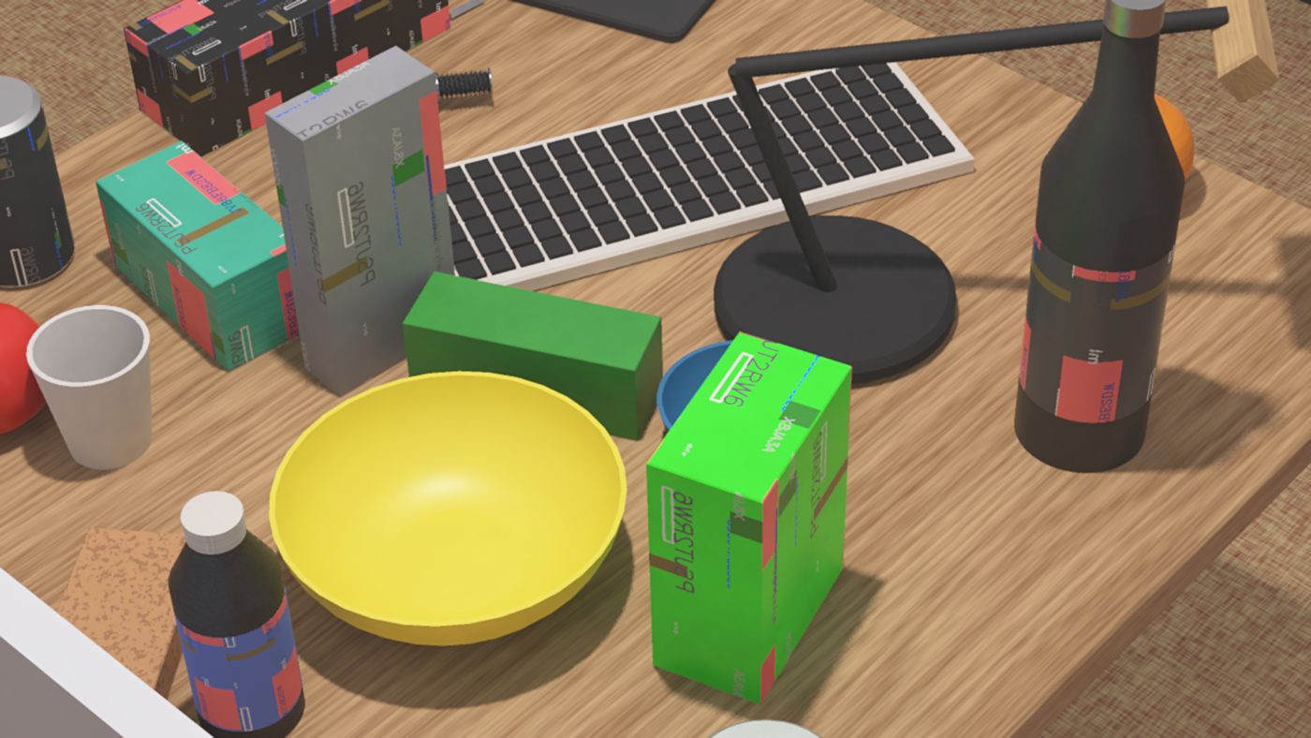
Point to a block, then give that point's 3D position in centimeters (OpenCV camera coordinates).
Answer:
[540, 346], at (-6.6, -1.3, 141.2)

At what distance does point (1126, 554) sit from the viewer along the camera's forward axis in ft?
4.45

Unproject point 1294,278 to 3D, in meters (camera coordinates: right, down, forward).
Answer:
(0.397, -0.056, 1.528)

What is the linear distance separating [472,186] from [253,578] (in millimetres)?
452

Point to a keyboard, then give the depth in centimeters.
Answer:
[691,176], 159.4 centimeters

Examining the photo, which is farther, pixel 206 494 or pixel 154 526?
pixel 154 526

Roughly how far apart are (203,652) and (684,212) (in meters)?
0.48

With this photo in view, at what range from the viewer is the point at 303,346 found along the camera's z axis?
1470mm

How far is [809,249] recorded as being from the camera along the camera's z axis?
1478 millimetres

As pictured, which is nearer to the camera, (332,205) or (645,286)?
(332,205)

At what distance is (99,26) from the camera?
9.288 ft

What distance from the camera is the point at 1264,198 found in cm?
158.7

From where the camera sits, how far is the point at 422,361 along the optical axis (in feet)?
4.74

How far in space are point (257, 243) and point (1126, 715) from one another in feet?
3.06

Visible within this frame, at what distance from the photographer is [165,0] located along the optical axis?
286.8 cm

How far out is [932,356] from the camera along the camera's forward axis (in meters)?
1.48

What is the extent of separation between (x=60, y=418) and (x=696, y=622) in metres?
0.40

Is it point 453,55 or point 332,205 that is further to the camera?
point 453,55

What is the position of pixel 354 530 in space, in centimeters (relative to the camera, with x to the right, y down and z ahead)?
(-16.8, 9.0, 137.0)
